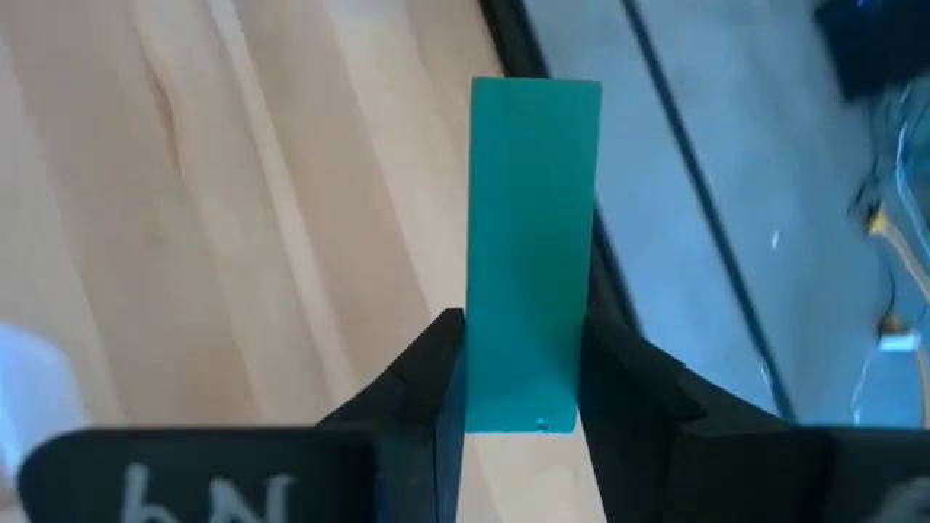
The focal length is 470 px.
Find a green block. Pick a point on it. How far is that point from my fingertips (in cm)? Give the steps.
Where the fingertips would meet: at (510, 339), depth ≈ 10.9 cm
Green block: at (531, 254), depth ≈ 9.3 cm
Forward = object depth − fingertip depth = 9.3 − 10.9 = -1.6 cm
Right of the fingertips ≈ 0.3 cm
Down from the fingertips ≈ -1.9 cm
Distance = √(forward² + right² + down²) = √((-1.6)² + 0.3² + (-1.9)²) = 2.5 cm
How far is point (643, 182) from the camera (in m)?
1.445
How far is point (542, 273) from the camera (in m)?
0.094
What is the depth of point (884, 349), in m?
1.867
